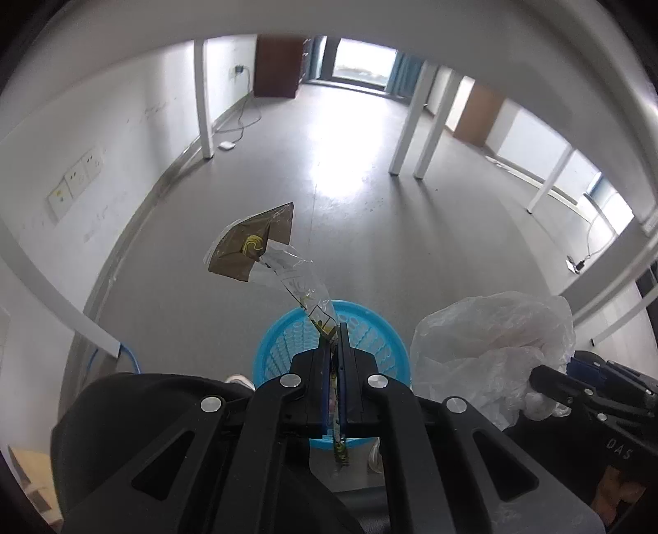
* **brown cabinet (x, y):** (277, 65)
* **blue basket pixel:** (370, 328)
* **the grey floor at (349, 172) camera depth:** 120.8cm
* **crumpled white plastic bag pixel:** (493, 349)
